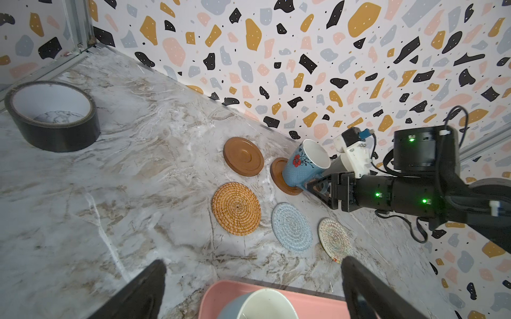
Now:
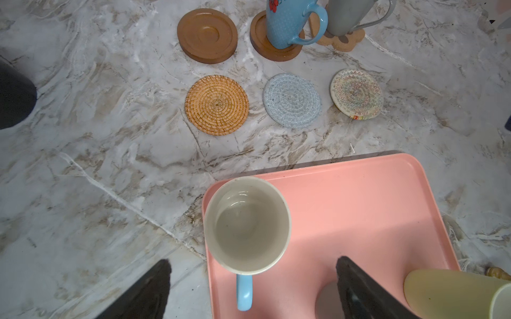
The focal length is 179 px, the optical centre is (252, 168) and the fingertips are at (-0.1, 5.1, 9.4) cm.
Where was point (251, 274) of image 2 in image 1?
out of view
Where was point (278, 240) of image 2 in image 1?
out of view
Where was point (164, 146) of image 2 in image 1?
[184, 224]
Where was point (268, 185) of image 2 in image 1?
[289, 306]
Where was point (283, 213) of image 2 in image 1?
out of view
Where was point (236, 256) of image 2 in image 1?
out of view
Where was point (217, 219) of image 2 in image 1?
out of view
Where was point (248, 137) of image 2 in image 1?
[255, 244]
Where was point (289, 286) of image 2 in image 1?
out of view
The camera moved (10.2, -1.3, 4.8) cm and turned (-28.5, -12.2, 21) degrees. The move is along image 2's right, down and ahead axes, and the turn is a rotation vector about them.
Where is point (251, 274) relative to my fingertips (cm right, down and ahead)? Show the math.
Match in image 1: out of view, so can't triangulate
Depth ≈ 15.9 cm
Right of the camera ≈ -0.1 cm
Down from the camera ≈ 8.8 cm
From the fingertips = (right, down, depth) − fingertips = (-0.1, 8.8, 15.9) − (-0.1, 5.1, 9.4) = (0.0, 3.7, 6.5) cm
Would closing now pinch that exact spot? no
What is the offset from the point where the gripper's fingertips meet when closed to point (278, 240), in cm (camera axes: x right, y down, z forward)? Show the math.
Match in image 1: out of view, so can't triangulate
Depth ≈ 17.6 cm
Right of the camera ≈ 2.6 cm
Down from the camera ≈ 6.6 cm
From the fingertips = (right, down, depth) − fingertips = (2.6, 6.6, 17.6) − (-0.1, 5.1, 9.4) = (2.7, 1.5, 8.2) cm
Would closing now pinch that exact spot? no
